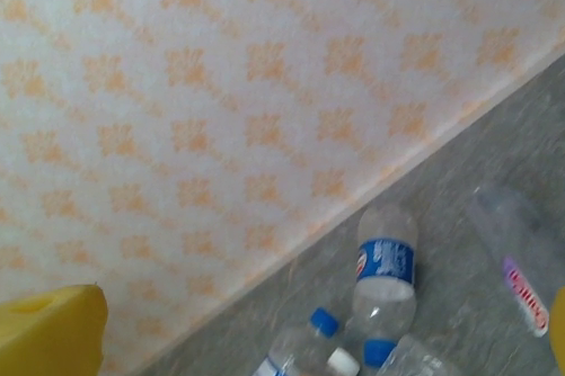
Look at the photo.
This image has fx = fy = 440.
To hold on to the blue-labelled bottle @ <386, 263> for as long as possible while panning, which way should the camera go, left or right?
right
Relative to the blue-labelled bottle @ <386, 263>, is steering to the right a move toward or away from it?
toward
